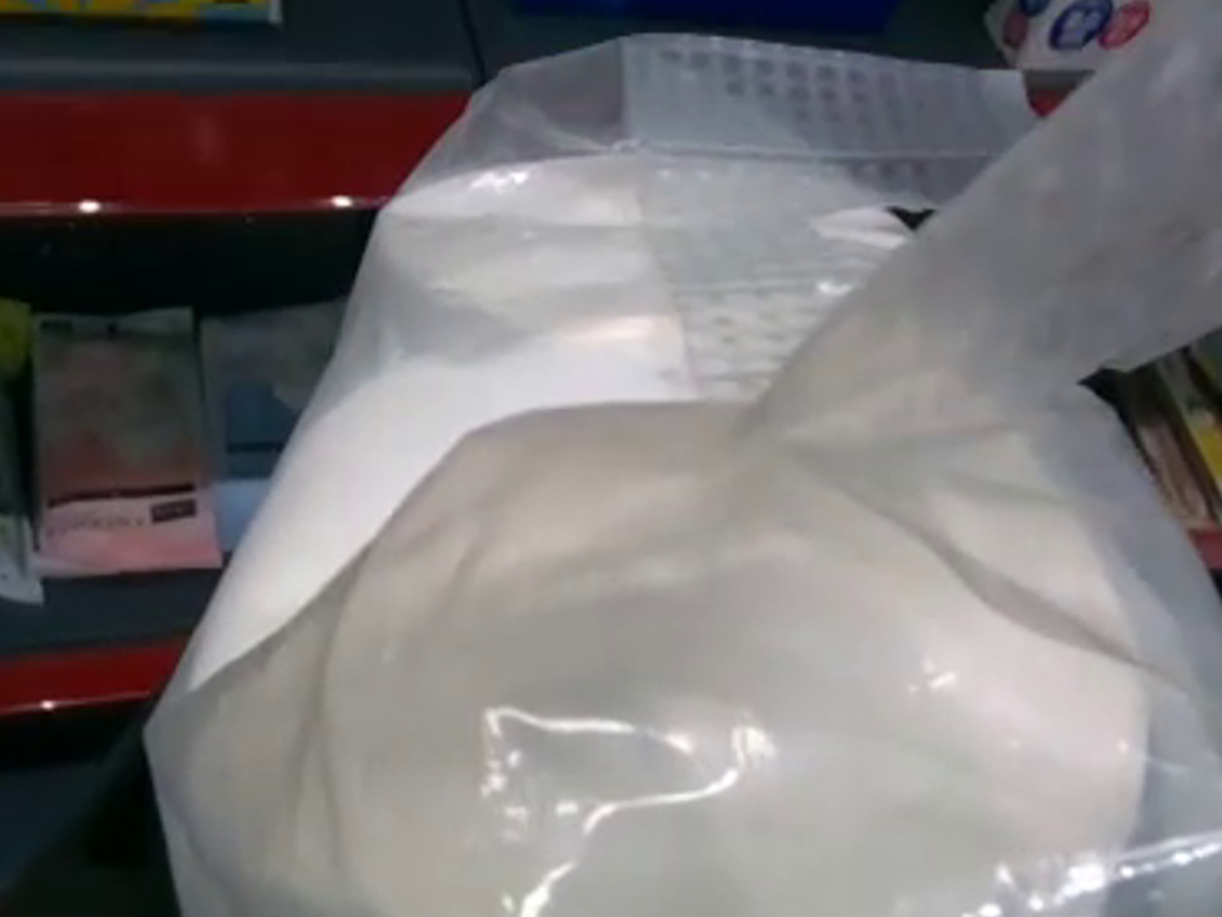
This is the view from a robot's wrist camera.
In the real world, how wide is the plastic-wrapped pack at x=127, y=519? It measures about 11.2 cm.
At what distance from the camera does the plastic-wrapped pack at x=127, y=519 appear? Looks like 70.1 cm.
